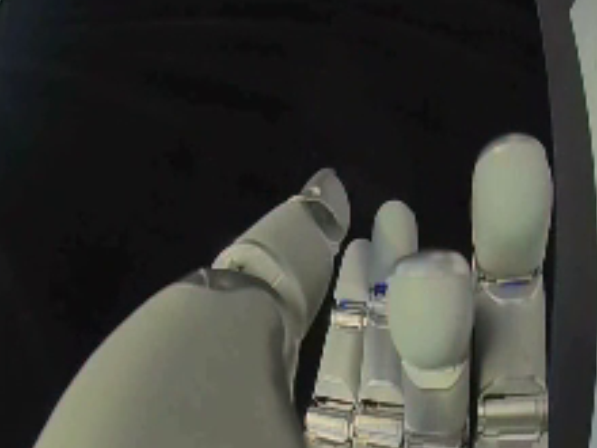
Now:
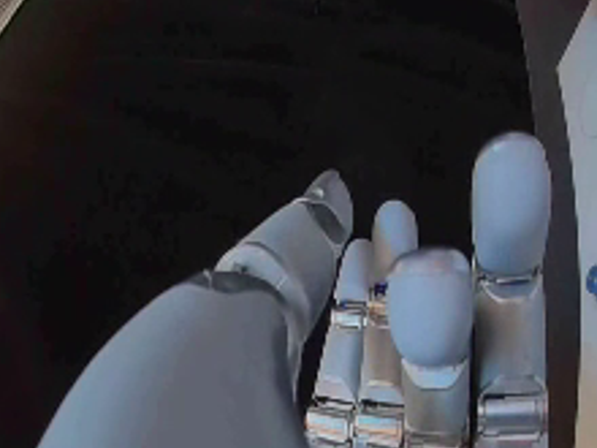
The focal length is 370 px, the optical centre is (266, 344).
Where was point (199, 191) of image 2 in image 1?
[204, 148]
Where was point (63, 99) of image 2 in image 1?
[63, 65]
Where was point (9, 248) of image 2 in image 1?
[12, 218]
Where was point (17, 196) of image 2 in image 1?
[19, 166]
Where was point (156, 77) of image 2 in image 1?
[156, 37]
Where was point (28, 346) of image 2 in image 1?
[35, 314]
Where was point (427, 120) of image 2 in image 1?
[435, 72]
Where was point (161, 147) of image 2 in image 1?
[164, 107]
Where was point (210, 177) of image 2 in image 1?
[215, 134]
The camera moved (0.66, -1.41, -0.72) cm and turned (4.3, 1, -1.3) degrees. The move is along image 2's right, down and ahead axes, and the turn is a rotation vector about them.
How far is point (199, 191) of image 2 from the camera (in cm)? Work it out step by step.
In image 1: (204, 148)
Lens distortion: too large to triangulate
Estimated depth ≈ 70.6 cm
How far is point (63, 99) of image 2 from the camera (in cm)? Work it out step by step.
In image 1: (63, 65)
Lens distortion: too large to triangulate
Estimated depth ≈ 81.0 cm
